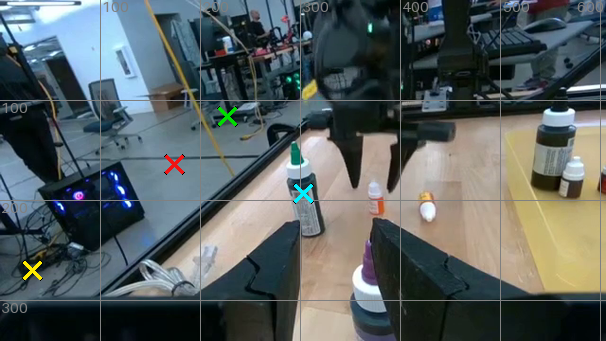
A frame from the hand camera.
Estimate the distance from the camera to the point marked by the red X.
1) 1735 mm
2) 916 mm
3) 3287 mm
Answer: 3
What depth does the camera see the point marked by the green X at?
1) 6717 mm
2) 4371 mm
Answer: 2
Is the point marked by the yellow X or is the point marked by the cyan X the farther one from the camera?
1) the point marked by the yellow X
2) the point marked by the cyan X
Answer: 1
